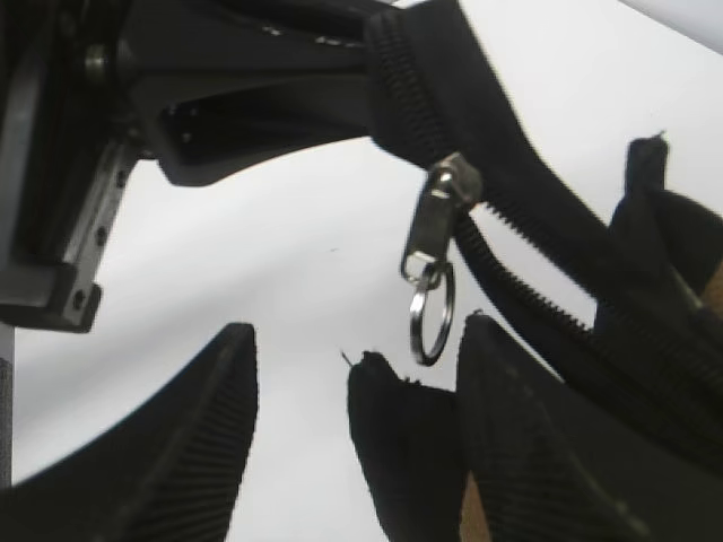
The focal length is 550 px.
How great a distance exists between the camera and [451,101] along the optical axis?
0.387 ft

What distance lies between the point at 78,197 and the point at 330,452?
0.210m

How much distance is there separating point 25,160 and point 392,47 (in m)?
0.081

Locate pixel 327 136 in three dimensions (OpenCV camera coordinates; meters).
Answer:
(-0.010, -0.031, 0.152)

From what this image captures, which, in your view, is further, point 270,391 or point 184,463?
point 270,391

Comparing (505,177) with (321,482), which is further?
(321,482)

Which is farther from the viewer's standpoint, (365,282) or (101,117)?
(365,282)

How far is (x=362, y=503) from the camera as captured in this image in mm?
275

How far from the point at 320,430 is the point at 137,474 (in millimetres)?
247

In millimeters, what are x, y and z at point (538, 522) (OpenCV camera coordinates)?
(24, 37, 76)

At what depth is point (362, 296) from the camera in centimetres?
34.6

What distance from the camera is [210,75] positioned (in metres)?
0.129

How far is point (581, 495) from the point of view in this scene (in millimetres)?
63

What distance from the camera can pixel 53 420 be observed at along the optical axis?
36.8cm

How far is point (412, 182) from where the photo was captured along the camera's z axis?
38.7 cm

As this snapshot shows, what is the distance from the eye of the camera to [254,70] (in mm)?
130

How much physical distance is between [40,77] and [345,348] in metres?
0.238

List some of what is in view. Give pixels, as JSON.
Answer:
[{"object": "zipper", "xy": [435, 254]}]
